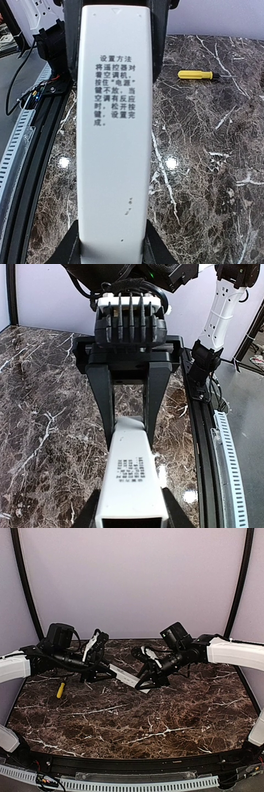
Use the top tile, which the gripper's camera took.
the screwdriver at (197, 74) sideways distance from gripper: Right 0.194 m
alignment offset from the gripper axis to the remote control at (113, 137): Right 0.000 m, up 0.056 m
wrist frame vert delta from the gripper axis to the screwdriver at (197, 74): Up 0.041 m
